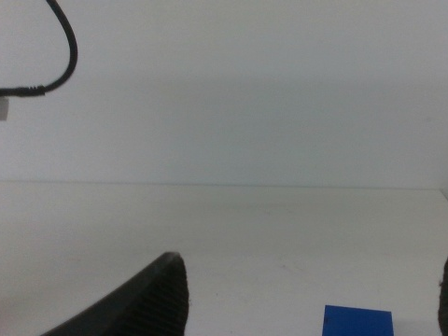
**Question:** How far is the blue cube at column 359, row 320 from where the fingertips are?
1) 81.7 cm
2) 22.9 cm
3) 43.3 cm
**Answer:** 2

